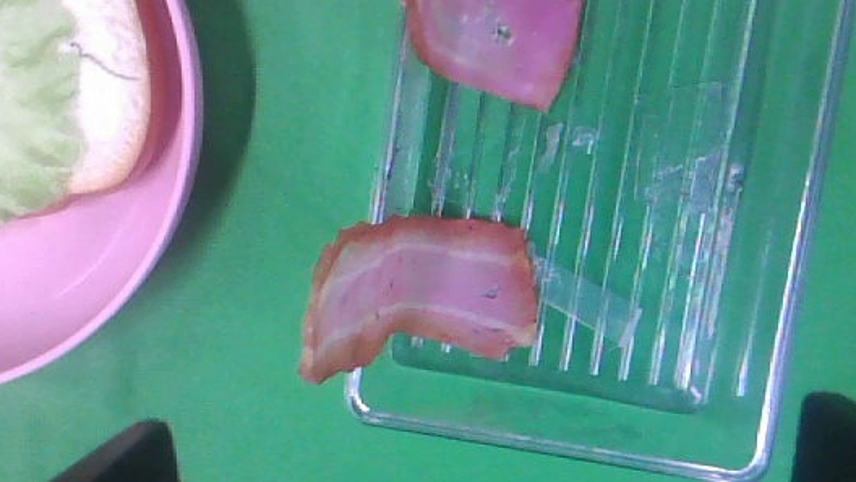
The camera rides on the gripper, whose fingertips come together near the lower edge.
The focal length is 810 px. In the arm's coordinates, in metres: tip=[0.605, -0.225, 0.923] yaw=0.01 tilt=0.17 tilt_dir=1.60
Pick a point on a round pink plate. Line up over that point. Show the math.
Round pink plate: pixel (41, 279)
Going straight down, the gripper lands at: (462, 246)
Gap right in the image ≈ -0.152 m
Gap up in the image ≈ -0.014 m
Image right, in the arm's axes = (cos(yaw), sin(yaw)) = (cos(0.01), sin(0.01)) = (1.000, 0.010)
Image up, in the arm's axes = (-sin(yaw), cos(yaw)) = (-0.010, 1.000)
Move = gap right · image right + gap up · image up = -0.152 · (1.000, 0.010) + (-0.014) · (-0.010, 1.000) = (-0.152, -0.016) m
Goal = tip + move = (0.605, -0.225) + (-0.152, -0.016) = (0.453, -0.241) m
Length of the move = √((-0.152)² + (-0.016)²) = 0.153 m
Lined up already (within 0.02 m)? 0.153 ≥ 0.02, so no
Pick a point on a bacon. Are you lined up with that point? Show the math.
Bacon: pixel (495, 31)
Going straight down, the gripper lands at: (462, 246)
Gap right in the image ≈ 0.011 m
Gap up in the image ≈ 0.074 m
Image right, in the arm's axes = (cos(yaw), sin(yaw)) = (cos(0.01), sin(0.01)) = (1.000, 0.010)
Image up, in the arm's axes = (-sin(yaw), cos(yaw)) = (-0.010, 1.000)
Move = gap right · image right + gap up · image up = 0.011 · (1.000, 0.010) + 0.074 · (-0.010, 1.000) = (0.010, 0.074) m
Goal = tip + move = (0.605, -0.225) + (0.010, 0.074) = (0.615, -0.151) m
Length of the move = √(0.010² + 0.074²) = 0.075 m
Lined up (within 0.02 m)? 0.075 ≥ 0.02, so no
